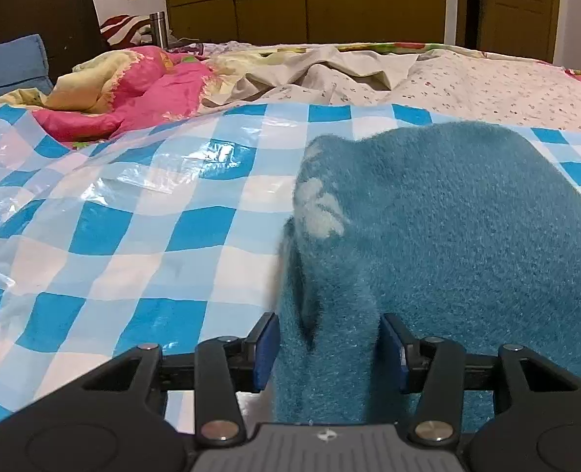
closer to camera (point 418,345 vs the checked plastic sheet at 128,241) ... Point 418,345.
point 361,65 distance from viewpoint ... 69 cm.
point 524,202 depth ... 17 cm.
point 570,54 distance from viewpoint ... 200 cm.
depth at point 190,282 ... 26 cm.
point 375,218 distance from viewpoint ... 19 cm.
